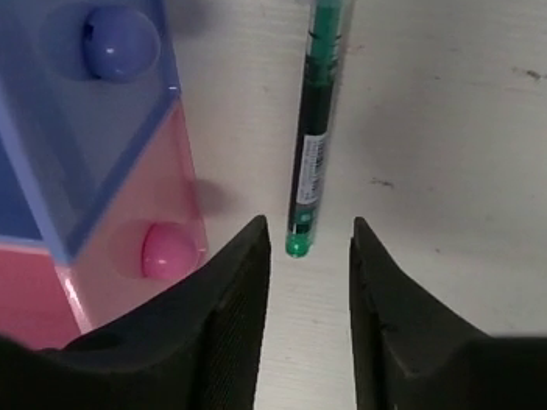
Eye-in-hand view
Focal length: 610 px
(1) depth of the spot at column 273, row 329 relative to the spot at column 74, row 97, how much more
Use cm.
Solution: 13.6 cm.
